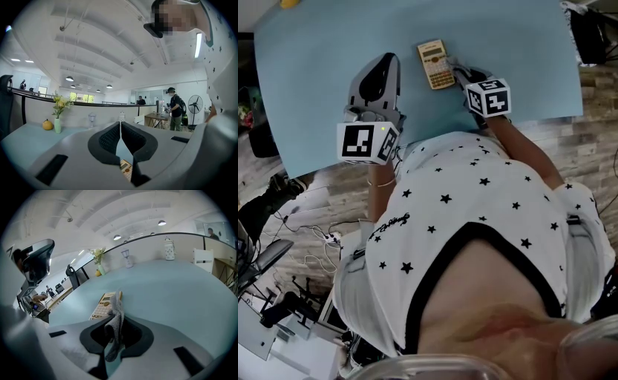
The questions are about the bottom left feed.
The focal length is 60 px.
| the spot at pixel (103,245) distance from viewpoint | 374.3 cm. |
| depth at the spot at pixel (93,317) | 14.0 cm. |
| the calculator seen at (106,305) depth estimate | 15.9 cm. |
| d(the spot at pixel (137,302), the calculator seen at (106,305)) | 8.8 cm. |
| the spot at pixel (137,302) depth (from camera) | 14.9 cm. |
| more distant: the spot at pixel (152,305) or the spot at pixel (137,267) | The spot at pixel (137,267). |
